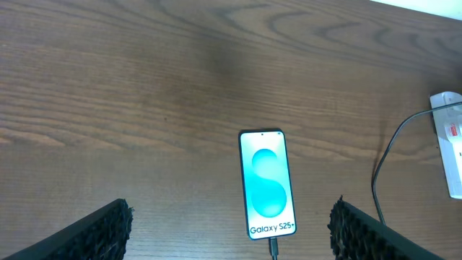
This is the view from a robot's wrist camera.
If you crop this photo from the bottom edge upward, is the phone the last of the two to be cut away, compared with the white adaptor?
No
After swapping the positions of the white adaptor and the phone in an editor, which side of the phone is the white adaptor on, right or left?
Left
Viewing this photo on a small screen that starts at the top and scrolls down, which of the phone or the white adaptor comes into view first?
The white adaptor
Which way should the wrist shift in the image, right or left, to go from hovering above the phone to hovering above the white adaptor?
Right
